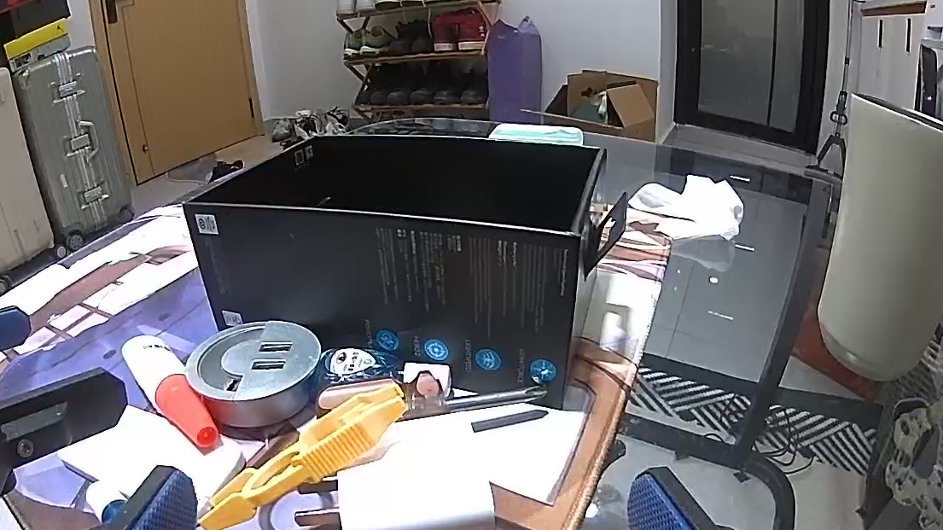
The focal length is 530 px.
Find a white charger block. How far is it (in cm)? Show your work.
Pixel: (414, 512)
Edge pixels: (339, 517), (492, 492)
Span in the image = sqrt((492 - 339)**2 + (517 - 492)**2) = 155 px
True span ~ 4.2 cm
Distance from the camera = focal length * true span / span in the image = 530 * 4.2 / 155 = 14.4 cm
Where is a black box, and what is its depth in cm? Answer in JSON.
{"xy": [452, 250], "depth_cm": 18.1}
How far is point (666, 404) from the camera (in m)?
0.788
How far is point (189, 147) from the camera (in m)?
2.465
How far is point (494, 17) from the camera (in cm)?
181.0
